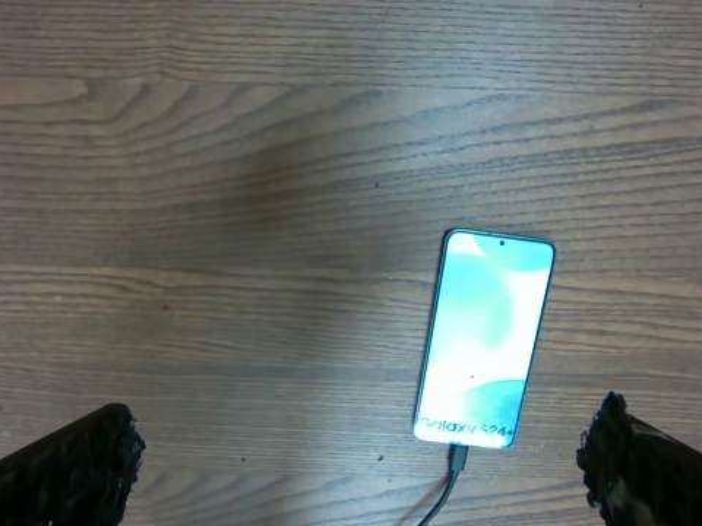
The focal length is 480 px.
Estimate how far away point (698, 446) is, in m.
0.36
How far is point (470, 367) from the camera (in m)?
0.34
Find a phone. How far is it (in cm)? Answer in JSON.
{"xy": [496, 265], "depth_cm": 31.9}
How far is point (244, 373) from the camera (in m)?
0.34
